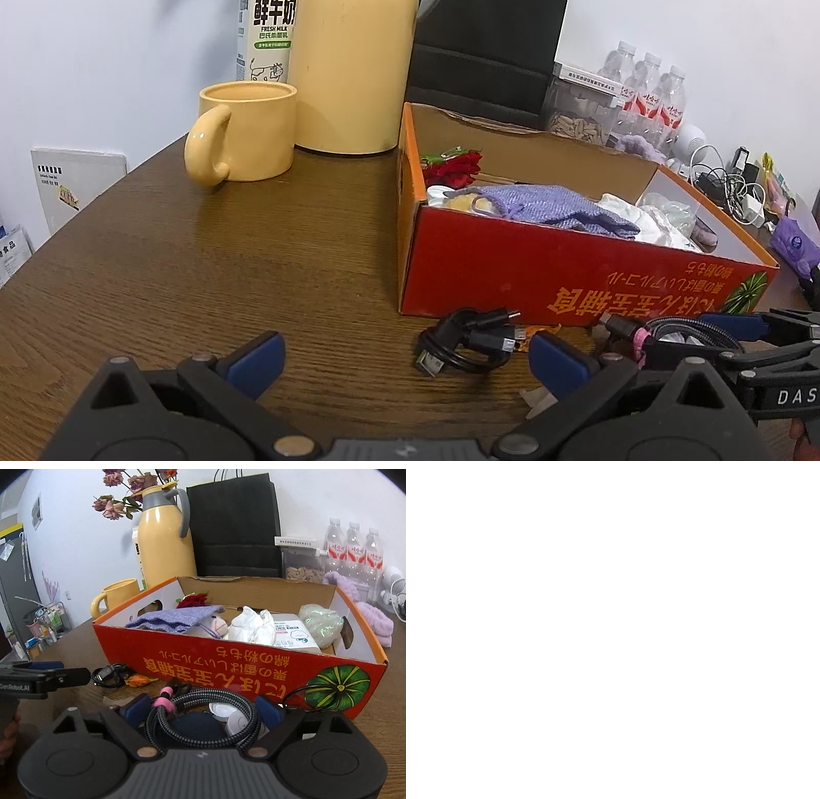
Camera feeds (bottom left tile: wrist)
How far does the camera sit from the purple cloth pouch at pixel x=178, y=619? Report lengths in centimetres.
20.0 cm
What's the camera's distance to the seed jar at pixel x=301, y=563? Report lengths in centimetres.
37.3 cm
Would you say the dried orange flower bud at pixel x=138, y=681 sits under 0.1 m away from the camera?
No
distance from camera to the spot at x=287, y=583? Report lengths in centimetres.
29.8 cm
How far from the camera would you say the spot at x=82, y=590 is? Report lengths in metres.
1.125 m
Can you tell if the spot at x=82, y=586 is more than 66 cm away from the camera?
Yes
